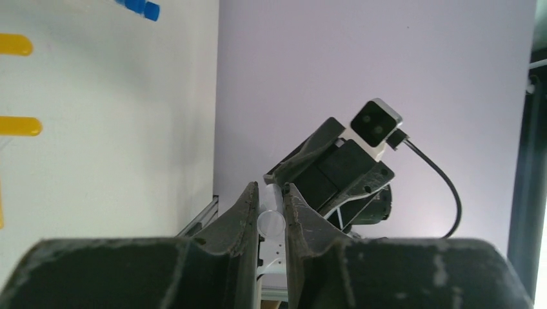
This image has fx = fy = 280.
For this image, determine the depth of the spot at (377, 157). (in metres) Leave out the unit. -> 0.311
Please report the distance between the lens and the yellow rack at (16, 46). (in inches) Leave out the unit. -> 7.3
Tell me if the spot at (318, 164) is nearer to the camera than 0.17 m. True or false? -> False.
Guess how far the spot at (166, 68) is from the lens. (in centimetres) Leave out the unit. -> 43.6
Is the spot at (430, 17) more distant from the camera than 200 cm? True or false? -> False.
